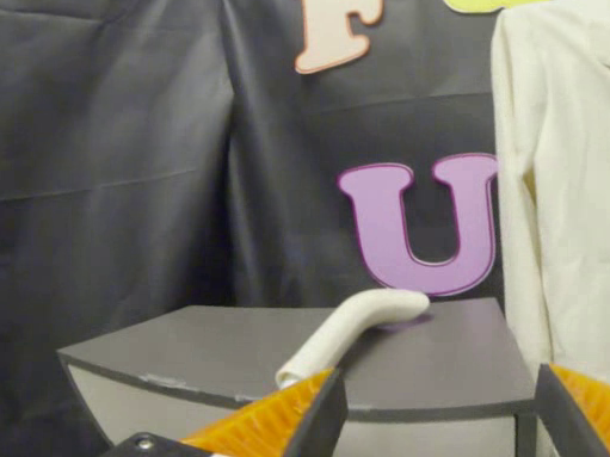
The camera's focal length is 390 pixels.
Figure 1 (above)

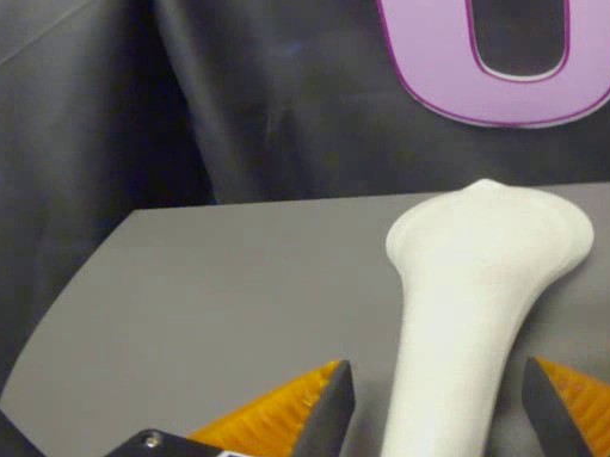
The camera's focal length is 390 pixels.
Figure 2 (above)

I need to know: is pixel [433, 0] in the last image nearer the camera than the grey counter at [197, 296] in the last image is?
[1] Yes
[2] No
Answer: [2] No
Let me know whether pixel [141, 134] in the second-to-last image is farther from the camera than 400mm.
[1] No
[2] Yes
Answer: [2] Yes
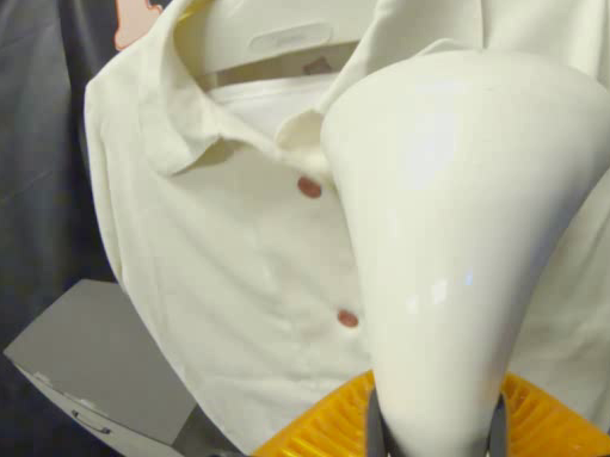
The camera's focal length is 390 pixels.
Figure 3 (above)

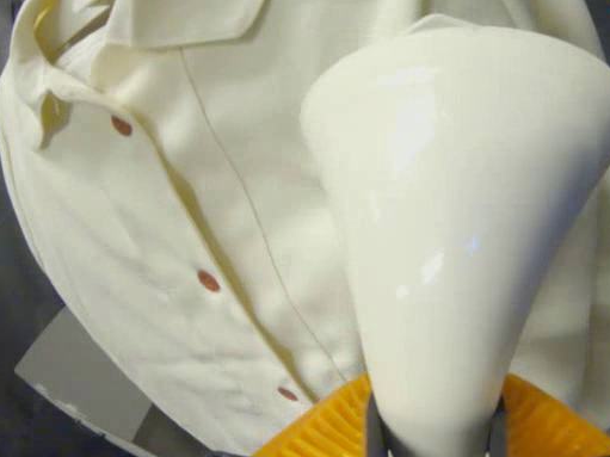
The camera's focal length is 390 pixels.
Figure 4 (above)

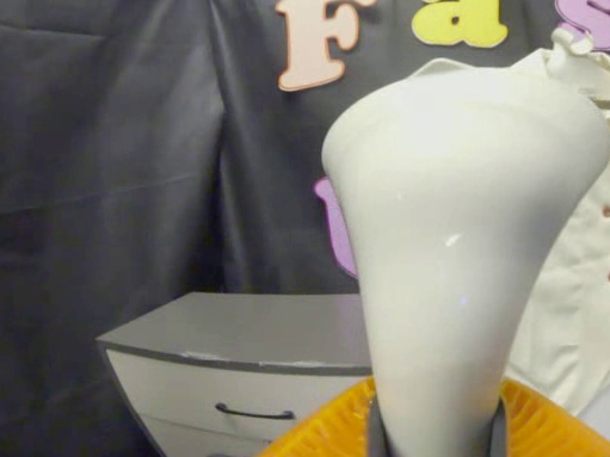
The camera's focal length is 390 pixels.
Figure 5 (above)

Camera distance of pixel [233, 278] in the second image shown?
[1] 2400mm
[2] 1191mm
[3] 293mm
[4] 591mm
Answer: [3] 293mm
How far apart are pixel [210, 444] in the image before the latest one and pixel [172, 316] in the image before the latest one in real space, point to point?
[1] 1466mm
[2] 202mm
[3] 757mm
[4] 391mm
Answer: [2] 202mm
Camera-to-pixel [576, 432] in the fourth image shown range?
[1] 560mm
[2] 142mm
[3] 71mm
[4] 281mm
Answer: [3] 71mm
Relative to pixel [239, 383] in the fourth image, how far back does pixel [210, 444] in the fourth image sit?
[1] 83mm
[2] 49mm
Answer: [1] 83mm
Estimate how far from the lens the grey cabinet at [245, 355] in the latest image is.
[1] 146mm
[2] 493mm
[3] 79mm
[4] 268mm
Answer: [2] 493mm
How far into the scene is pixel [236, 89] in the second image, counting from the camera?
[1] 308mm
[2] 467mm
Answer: [2] 467mm
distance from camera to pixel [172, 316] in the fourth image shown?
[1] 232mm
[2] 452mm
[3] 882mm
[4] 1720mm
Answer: [1] 232mm
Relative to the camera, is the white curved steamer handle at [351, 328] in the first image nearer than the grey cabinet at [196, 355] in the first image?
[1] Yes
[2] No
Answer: [1] Yes
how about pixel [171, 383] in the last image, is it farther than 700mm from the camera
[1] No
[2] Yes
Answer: [1] No
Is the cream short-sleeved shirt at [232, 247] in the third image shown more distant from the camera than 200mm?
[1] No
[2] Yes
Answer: [2] Yes
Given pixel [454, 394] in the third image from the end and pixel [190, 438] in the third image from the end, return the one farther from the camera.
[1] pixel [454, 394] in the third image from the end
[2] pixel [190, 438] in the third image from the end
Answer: [2] pixel [190, 438] in the third image from the end
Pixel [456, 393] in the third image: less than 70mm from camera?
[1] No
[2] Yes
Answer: [1] No
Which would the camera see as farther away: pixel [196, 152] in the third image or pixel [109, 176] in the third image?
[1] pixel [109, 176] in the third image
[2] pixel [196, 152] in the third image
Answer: [1] pixel [109, 176] in the third image
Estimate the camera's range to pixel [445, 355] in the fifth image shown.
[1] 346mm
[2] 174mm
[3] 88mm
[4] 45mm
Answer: [3] 88mm
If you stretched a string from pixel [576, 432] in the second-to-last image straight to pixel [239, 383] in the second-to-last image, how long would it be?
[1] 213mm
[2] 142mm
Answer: [1] 213mm
